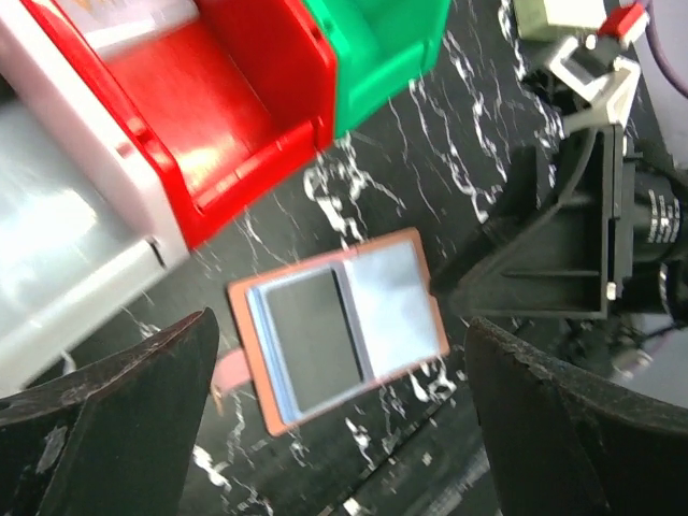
How far off is point 192,482 from whoever took this picture, in mm? Answer: 278 millimetres
How far off is point 646,226 from whoever took this picture, in mm? Answer: 259 millimetres
How far off is point 657,80 from whoever took this picture, in mm? Answer: 625 millimetres
How far off is point 277,359 from whoever took this picture, in mm? Answer: 302 millimetres
How far off is point 578,140 from whoever took this picture, in mm? Answer: 244 millimetres
How far off is point 92,198 from whoever took this picture, in mm? Answer: 256 millimetres
Camera distance of point 141,125, in mm? Answer: 200 millimetres
